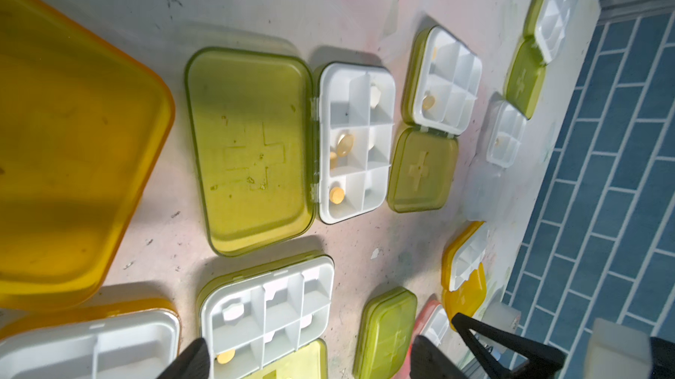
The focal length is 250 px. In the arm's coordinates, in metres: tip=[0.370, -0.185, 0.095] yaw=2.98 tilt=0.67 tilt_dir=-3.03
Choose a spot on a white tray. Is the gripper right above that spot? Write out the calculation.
White tray: at (263, 315)
Where the gripper would land: (234, 256)
Gap right in the picture ≈ 0.013 m
Gap up in the picture ≈ -0.040 m
Picture right, in the arm's axes = (cos(yaw), sin(yaw)) = (cos(2.98), sin(2.98)) = (-0.987, 0.161)
Picture up, in the arm's axes = (-sin(yaw), cos(yaw)) = (-0.161, -0.987)
Move = gap right * picture right + gap up * picture up = 0.013 * (-0.987, 0.161) + (-0.040) * (-0.161, -0.987) = (-0.006, 0.042) m
Target = tip + move = (0.370, -0.185) + (-0.006, 0.042) = (0.364, -0.143) m
Distance to move = sqrt((-0.006)^2 + 0.042^2) = 0.042 m
Lined up (within 0.02 m)? 0.042 >= 0.02, so no
